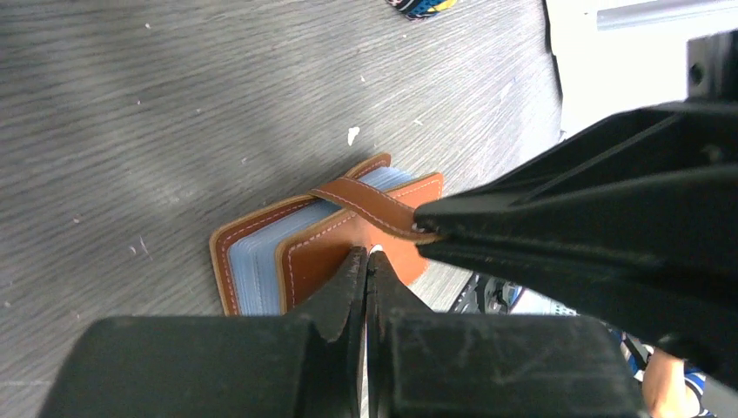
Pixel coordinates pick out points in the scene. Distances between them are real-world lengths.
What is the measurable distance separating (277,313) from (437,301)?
205mm

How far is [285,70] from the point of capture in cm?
14.3

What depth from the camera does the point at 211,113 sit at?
12.2 centimetres

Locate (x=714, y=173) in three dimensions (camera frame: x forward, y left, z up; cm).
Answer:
(6.2, -5.8, 0.6)

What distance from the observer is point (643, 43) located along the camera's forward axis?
516mm

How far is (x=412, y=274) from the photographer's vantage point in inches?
7.29

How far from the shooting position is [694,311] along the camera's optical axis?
70mm

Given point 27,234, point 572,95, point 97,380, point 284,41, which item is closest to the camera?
point 97,380

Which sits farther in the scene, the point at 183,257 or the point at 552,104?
the point at 552,104

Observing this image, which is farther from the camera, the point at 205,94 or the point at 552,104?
the point at 552,104

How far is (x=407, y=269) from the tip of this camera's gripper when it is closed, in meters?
0.04

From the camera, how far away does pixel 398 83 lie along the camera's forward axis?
0.677 ft

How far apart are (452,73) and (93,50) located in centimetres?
21.3

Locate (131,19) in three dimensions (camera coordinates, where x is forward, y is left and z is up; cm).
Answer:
(9.9, 6.3, 5.1)

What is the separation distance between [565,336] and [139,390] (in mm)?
36

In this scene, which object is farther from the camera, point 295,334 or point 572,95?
point 572,95

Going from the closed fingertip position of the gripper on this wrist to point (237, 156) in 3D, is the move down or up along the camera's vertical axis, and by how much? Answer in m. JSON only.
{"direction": "up", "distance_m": 0.037}

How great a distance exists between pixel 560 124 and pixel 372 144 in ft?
1.69

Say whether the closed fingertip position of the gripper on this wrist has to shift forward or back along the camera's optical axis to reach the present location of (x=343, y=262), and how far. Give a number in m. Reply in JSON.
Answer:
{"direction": "back", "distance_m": 0.026}

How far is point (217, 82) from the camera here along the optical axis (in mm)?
122

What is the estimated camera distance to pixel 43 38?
86 mm

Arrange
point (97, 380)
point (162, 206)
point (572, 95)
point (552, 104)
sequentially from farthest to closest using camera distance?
1. point (572, 95)
2. point (552, 104)
3. point (162, 206)
4. point (97, 380)

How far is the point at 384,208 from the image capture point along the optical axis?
0.14 metres

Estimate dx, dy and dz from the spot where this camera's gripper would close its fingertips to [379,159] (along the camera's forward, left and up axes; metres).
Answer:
(0.046, -0.008, 0.045)

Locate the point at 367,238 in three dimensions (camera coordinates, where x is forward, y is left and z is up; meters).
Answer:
(0.149, 0.000, -0.010)

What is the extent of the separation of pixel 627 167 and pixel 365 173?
0.11 m

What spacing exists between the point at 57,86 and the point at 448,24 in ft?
0.71
